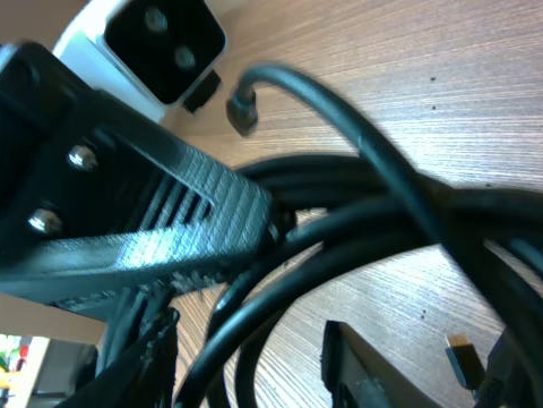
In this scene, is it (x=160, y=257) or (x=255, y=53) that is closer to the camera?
(x=160, y=257)

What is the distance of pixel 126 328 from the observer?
9.7 cm

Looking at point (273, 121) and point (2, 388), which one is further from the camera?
point (2, 388)

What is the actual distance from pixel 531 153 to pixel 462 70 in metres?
0.10

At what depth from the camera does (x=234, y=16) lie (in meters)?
0.73

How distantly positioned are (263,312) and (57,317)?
839 mm

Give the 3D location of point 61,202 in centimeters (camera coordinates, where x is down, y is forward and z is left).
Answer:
(0.0, 10.1, 5.9)

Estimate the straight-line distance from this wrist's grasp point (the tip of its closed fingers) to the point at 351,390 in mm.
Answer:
29

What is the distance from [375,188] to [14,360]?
2401mm

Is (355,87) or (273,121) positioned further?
(273,121)

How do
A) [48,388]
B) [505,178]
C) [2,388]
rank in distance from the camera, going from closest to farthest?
[505,178]
[2,388]
[48,388]

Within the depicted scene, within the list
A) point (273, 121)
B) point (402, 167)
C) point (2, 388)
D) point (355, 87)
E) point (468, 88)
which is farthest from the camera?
point (2, 388)

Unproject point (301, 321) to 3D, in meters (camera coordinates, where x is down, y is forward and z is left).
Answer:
(0.119, 0.374, -0.030)

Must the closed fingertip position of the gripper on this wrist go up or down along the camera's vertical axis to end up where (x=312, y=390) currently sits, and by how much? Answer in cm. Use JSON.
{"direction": "down", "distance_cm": 13.8}

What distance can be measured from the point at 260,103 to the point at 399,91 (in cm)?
24.4

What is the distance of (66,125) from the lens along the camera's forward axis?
0.352 ft

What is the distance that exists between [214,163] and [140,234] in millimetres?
25

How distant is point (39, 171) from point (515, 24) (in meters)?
0.35

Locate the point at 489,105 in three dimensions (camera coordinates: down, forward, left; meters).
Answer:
(-0.076, 0.291, -0.169)

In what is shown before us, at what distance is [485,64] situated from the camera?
303 mm

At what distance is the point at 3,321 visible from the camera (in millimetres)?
696

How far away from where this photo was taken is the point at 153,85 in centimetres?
14.7

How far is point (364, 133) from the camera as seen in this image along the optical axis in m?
0.08

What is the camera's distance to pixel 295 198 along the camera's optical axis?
0.09 metres

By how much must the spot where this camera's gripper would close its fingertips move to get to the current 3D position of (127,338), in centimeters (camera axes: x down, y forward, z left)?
(0.1, 0.1, 3.4)

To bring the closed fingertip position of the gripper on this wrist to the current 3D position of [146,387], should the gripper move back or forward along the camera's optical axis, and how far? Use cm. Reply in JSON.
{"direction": "back", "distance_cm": 2.6}

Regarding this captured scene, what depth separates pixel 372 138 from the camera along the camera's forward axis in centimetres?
8.0
